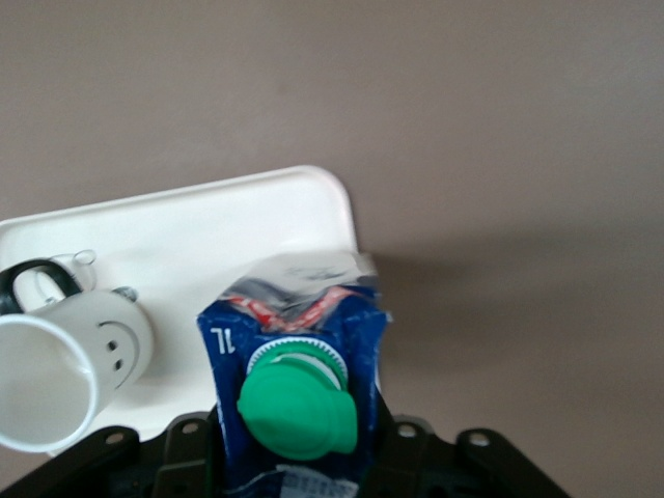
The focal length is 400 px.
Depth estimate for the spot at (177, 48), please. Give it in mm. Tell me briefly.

The depth of the spot at (177, 48) is 306 mm.

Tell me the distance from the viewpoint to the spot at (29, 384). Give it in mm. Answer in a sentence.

Relative to the camera, the spot at (29, 384) sits at a depth of 276 mm.

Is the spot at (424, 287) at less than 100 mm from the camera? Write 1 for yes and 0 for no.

0

